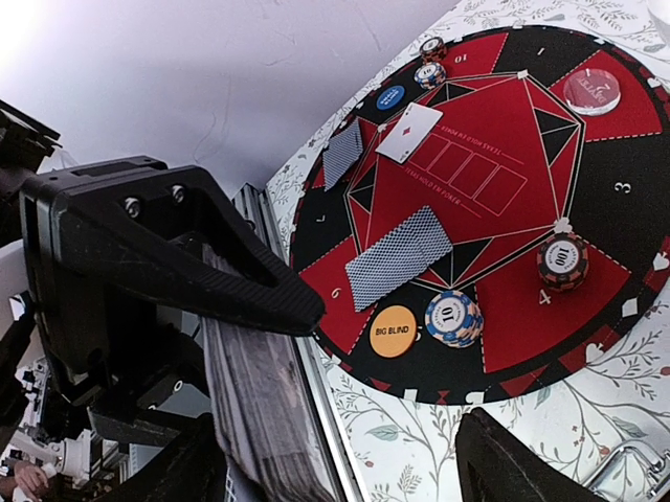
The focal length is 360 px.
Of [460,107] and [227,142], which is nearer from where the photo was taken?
[460,107]

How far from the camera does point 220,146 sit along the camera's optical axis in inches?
24.64

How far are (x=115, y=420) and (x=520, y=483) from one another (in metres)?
0.133

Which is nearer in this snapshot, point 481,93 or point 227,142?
point 481,93

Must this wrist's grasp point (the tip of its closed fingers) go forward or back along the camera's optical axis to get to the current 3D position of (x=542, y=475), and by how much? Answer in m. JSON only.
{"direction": "back", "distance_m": 0.039}

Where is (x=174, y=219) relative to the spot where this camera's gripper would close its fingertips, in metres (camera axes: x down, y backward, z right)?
(-0.062, -0.018, -0.056)

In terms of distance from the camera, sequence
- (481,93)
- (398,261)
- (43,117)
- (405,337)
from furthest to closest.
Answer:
(43,117) > (481,93) > (398,261) > (405,337)

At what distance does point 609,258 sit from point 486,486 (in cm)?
22.1

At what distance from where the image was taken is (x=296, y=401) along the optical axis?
73mm

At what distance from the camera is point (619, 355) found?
182 millimetres

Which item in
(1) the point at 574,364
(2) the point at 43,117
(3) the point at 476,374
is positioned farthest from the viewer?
(2) the point at 43,117

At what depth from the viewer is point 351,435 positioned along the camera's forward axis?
29.7 centimetres

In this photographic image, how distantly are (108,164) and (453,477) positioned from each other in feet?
0.944

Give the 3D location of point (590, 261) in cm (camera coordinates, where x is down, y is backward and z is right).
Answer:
(1.0, -22.2, 19.1)

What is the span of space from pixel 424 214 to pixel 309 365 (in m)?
0.198

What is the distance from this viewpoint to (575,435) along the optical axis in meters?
0.179

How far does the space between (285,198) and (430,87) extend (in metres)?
0.278

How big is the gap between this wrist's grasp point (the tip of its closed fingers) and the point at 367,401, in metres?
0.229

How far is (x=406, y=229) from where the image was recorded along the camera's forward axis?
355mm

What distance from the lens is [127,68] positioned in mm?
476

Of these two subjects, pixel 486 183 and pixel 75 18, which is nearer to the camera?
pixel 486 183

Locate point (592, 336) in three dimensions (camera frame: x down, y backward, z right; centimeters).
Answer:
(6.1, -20.0, 17.8)

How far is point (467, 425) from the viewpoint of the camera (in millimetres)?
88

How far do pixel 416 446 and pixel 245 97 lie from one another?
0.582 meters

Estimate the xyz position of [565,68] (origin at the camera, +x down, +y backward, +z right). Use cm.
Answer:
(-19.8, -30.0, 25.1)

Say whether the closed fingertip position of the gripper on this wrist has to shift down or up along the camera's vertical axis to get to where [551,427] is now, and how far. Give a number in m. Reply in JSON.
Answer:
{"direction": "down", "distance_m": 0.070}

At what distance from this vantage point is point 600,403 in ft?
0.582
